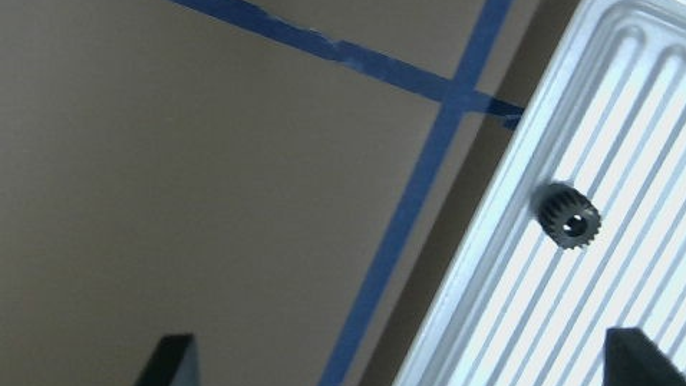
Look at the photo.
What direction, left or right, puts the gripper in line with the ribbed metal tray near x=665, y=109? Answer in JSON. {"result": "right"}
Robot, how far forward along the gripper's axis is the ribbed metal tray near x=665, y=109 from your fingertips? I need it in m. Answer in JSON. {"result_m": 0.105}
